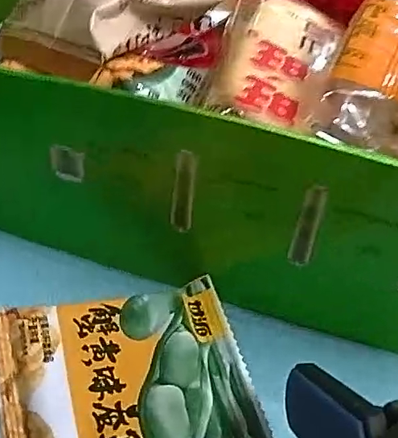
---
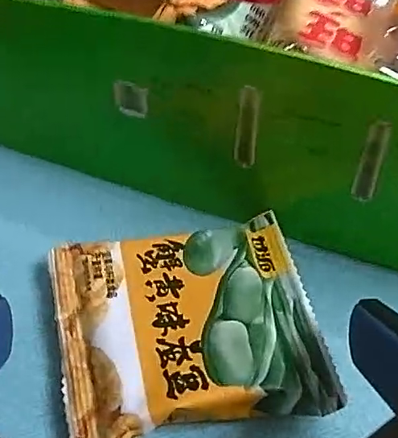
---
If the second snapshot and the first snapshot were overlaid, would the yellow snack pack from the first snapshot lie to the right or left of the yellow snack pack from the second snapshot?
left
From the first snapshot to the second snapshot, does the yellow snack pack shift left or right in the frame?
right
